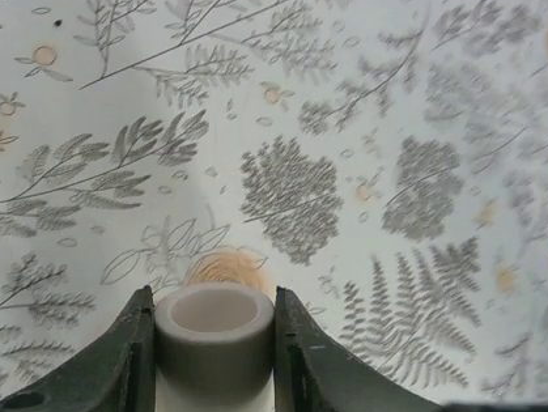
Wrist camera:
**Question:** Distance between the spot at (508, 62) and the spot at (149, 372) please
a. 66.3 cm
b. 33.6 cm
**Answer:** b

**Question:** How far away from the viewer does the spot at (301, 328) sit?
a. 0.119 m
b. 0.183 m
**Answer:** a

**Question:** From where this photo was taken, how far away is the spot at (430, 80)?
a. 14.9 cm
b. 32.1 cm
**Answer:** b

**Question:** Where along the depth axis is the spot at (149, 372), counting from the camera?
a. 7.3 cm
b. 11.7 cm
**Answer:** b

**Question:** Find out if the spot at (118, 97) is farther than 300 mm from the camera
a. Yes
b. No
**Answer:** b

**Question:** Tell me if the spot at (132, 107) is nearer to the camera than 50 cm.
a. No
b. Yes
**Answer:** b

